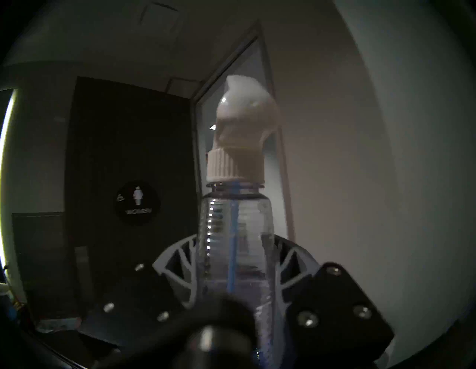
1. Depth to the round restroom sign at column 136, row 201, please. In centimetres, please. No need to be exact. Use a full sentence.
The camera sees the round restroom sign at column 136, row 201 at a depth of 116 cm.
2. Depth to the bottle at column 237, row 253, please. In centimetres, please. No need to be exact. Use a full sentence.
The camera sees the bottle at column 237, row 253 at a depth of 9 cm.
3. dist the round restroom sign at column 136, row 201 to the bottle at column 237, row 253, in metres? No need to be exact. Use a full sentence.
The round restroom sign at column 136, row 201 and the bottle at column 237, row 253 are 1.27 m apart.
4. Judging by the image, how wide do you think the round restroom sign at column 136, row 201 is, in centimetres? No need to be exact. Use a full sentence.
The real width of the round restroom sign at column 136, row 201 is roughly 28 cm.
